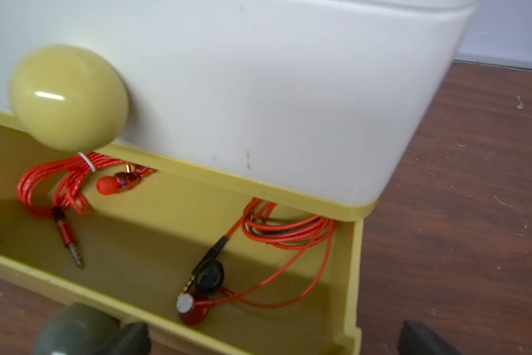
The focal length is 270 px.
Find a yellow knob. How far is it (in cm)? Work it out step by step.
Pixel: (66, 88)
Edges: (55, 148), (81, 48)
Apparent size = √((81 - 55)² + (148 - 48)²) = 103 px
True size ≈ 3.0 cm
Distance = focal length · true size / apparent size = 270 · 3.0 / 103 = 7.9 cm
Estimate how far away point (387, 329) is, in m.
0.146
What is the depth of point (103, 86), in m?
0.081
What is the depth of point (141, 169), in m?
0.190
